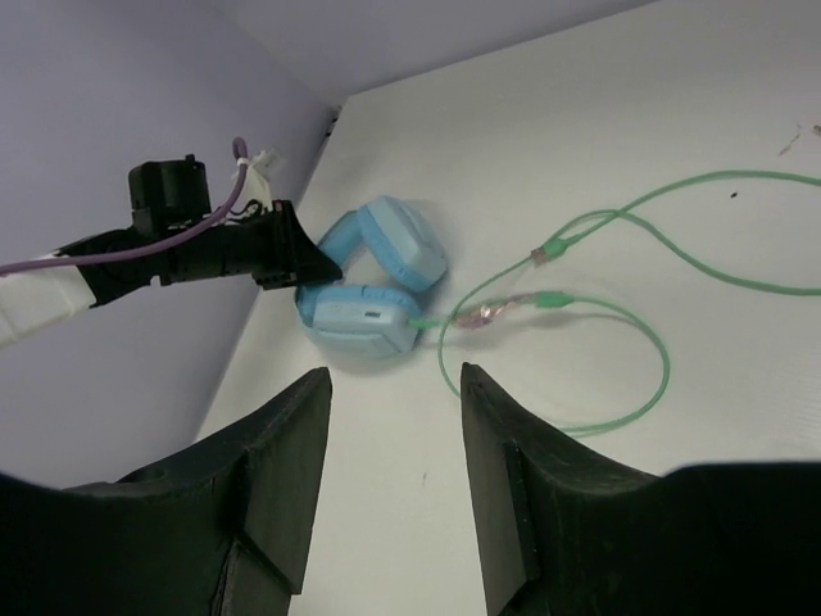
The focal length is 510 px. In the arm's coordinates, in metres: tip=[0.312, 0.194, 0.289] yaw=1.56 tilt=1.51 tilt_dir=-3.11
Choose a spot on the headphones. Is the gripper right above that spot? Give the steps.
Headphones: pixel (357, 320)
Spot straight below the gripper: (669, 526)
Offset right in the picture ≈ -0.208 m
Offset up in the picture ≈ 0.207 m
Picture right, in the arm's axes = (cos(yaw), sin(yaw)) = (cos(1.56), sin(1.56)) = (0.011, 1.000)
Picture up, in the arm's axes = (-sin(yaw), cos(yaw)) = (-1.000, 0.011)
Move = offset right × picture right + offset up × picture up = -0.208 × (0.011, 1.000) + 0.207 × (-1.000, 0.011) = (-0.209, -0.206) m
Target = tip + move = (0.312, 0.194) + (-0.209, -0.206) = (0.103, -0.012) m
Distance to move = √((-0.209)² + (-0.206)²) = 0.293 m
Lined up (within 0.02 m)? 0.293 ≥ 0.02, so no
